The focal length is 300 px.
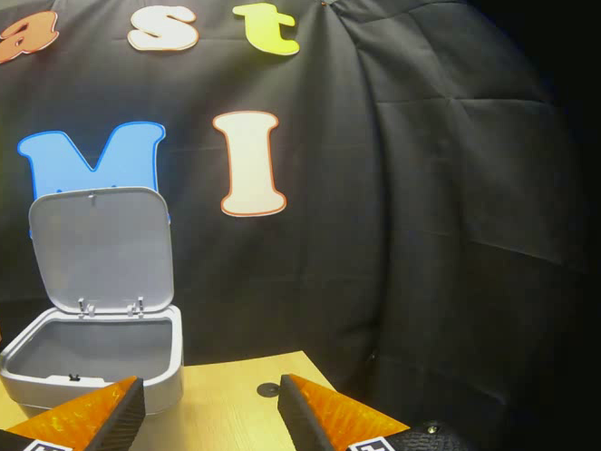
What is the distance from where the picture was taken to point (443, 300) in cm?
66.0

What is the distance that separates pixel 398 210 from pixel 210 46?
691 millimetres

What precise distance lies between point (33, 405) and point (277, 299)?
25.00 inches

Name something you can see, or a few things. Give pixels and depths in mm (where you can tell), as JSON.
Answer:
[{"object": "lid", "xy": [101, 248], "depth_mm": 303}, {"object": "bin", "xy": [93, 384]}]

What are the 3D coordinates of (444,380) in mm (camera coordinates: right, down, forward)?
(435, 438, 616)

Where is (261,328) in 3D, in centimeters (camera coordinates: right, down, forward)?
(-9.4, 31.0, 72.1)

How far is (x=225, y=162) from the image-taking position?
64.8 cm

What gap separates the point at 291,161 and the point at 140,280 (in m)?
0.508

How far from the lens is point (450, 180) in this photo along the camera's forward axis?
65.9cm

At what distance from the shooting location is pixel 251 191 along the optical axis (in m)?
0.681

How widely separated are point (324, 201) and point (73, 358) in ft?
2.223

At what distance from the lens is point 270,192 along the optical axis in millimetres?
703

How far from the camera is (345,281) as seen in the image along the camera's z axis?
2.630ft

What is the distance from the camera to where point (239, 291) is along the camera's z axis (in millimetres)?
686

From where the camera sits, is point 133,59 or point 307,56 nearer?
point 133,59

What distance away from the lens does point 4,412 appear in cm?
20.1

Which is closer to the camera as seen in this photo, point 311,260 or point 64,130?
point 64,130

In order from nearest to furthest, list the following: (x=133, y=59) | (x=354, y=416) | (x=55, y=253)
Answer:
(x=354, y=416), (x=55, y=253), (x=133, y=59)
